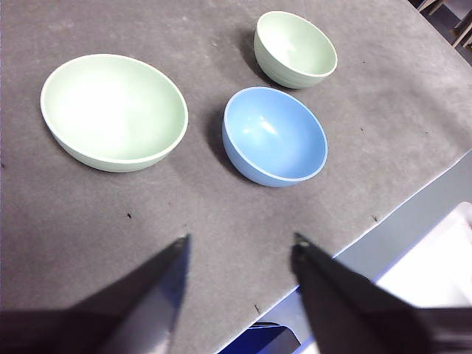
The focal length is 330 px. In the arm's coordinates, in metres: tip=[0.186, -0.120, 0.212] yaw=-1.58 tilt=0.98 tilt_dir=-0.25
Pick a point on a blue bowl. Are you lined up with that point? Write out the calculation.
Blue bowl: pixel (274, 136)
Going straight down, the gripper lands at: (162, 331)
Offset right in the image ≈ 0.119 m
Offset up in the image ≈ 0.248 m
Image right, in the arm's axes = (cos(yaw), sin(yaw)) = (cos(-1.58), sin(-1.58)) = (-0.009, -1.000)
Image up, in the arm's axes = (-sin(yaw), cos(yaw)) = (1.000, -0.009)
Move = offset right × image right + offset up × image up = 0.119 × (-0.009, -1.000) + 0.248 × (1.000, -0.009) = (0.247, -0.121) m
New position = tip + move = (0.186, -0.120) + (0.247, -0.121) = (0.433, -0.241) m
Distance to move = √(0.247² + (-0.121)²) = 0.275 m
Lined up (within 0.02 m)? 0.275 ≥ 0.02, so no
